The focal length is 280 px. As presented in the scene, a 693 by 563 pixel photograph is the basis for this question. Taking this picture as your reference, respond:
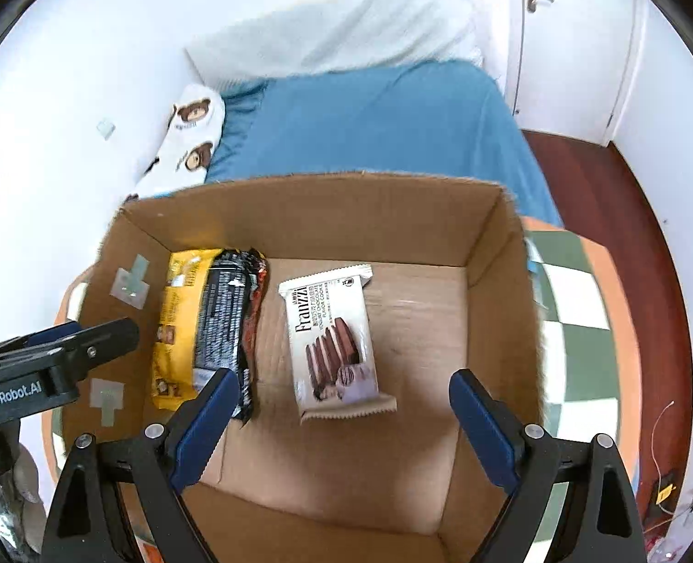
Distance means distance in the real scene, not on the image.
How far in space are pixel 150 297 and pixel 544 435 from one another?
34.0 cm

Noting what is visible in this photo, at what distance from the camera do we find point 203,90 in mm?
1052

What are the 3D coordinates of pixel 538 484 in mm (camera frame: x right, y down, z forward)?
(46, 48, 42)

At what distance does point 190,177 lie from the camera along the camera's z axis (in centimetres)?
94.2

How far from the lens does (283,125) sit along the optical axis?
0.997 metres

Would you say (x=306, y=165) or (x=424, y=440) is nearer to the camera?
(x=424, y=440)

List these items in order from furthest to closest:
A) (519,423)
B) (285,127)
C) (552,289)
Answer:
(285,127) → (552,289) → (519,423)

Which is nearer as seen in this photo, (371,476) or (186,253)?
(371,476)

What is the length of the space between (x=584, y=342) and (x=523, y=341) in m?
0.152

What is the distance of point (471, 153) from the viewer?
717 mm

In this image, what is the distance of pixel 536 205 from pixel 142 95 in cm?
163.7

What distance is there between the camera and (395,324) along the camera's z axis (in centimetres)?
22.9

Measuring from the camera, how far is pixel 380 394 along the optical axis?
18.5 centimetres

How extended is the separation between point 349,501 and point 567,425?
19.9cm

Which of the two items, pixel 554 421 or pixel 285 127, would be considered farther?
pixel 285 127

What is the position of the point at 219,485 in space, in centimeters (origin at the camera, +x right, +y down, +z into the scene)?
(-11.9, 19.0, 19.3)

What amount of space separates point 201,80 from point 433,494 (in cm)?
194.0

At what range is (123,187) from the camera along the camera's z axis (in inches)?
34.42

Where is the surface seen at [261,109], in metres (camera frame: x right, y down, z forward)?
(-0.390, -0.803, 1.091)

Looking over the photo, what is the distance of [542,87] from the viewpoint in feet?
3.498

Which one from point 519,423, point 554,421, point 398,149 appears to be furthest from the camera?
point 398,149

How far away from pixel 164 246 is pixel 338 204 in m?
0.214

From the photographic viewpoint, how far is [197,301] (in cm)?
22.2
